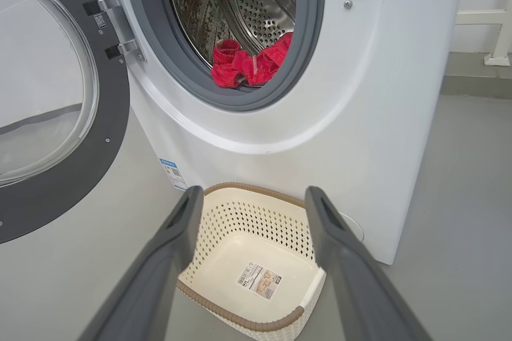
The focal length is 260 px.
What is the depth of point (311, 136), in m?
0.383
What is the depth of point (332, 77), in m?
0.330
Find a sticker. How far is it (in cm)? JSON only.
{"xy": [259, 279], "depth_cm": 50.5}
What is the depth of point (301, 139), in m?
0.403
